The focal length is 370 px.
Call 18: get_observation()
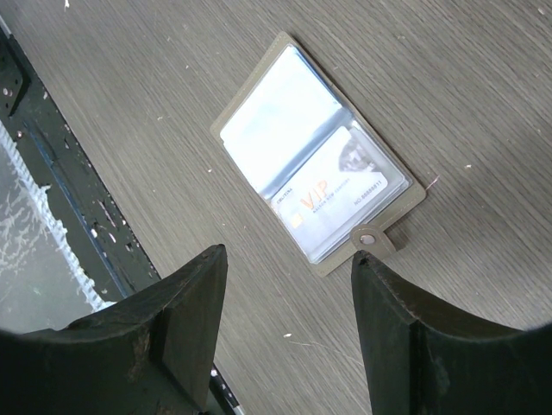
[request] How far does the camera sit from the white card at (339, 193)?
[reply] Approximately 262 millimetres.
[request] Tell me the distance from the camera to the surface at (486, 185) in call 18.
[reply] Approximately 221 millimetres.
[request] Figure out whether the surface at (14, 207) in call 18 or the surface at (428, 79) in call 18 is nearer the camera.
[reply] The surface at (428, 79) in call 18.
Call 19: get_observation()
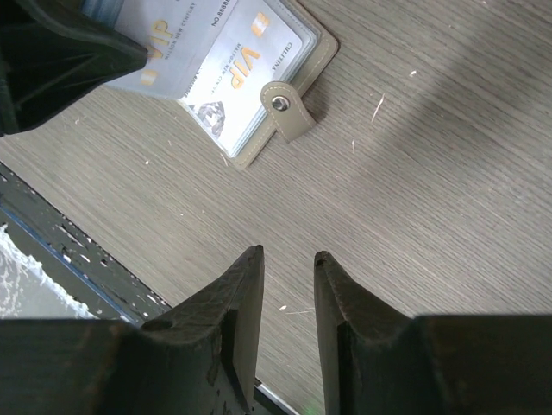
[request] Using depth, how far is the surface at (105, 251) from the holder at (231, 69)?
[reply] Approximately 250 millimetres.
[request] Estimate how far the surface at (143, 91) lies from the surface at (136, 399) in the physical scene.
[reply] Approximately 224 millimetres.
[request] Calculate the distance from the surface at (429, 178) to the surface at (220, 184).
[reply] Approximately 146 millimetres.
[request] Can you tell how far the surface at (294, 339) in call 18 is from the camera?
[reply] Approximately 311 millimetres.
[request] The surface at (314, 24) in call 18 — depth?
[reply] Approximately 269 millimetres.
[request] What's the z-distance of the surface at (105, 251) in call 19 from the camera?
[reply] Approximately 384 millimetres.
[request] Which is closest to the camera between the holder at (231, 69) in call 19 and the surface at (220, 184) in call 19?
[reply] The holder at (231, 69) in call 19.
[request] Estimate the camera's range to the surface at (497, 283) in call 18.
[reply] Approximately 223 millimetres.
